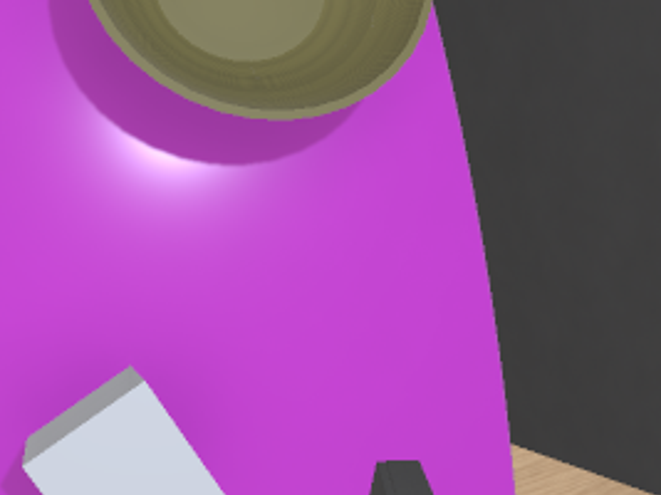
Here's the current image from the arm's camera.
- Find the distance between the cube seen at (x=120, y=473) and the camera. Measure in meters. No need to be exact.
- 0.21 m
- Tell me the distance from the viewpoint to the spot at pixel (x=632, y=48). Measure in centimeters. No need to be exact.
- 67 cm
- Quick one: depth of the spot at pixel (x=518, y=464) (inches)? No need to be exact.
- 47 in
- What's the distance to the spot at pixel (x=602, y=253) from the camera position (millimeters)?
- 771 mm
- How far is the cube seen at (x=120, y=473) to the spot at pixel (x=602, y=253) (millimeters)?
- 655 mm
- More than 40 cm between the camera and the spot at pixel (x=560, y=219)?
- yes
